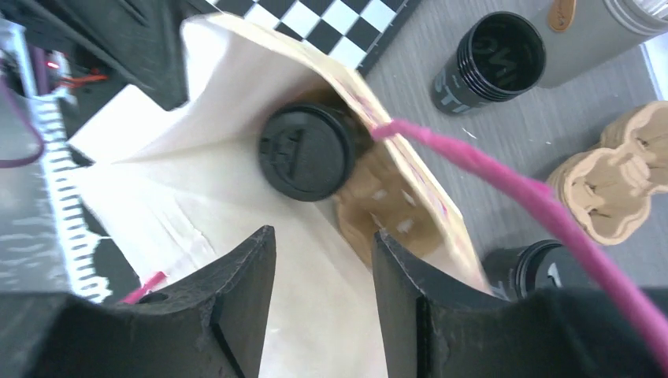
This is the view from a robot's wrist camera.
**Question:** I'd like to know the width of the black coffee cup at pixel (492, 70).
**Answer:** 8.0 centimeters

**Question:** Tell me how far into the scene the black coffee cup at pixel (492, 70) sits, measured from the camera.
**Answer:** 41.3 centimeters

